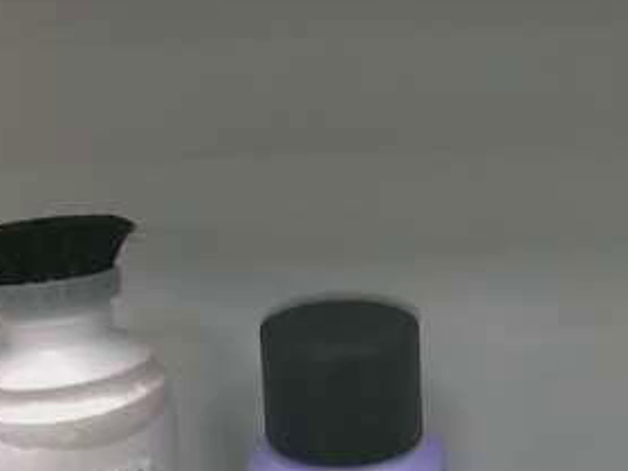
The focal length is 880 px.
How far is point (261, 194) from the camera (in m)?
0.221
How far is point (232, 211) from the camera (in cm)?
22.2
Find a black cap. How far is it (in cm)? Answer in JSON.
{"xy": [339, 357], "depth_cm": 18.0}
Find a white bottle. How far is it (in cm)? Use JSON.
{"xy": [70, 409], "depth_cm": 16.7}
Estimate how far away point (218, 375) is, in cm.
23.7
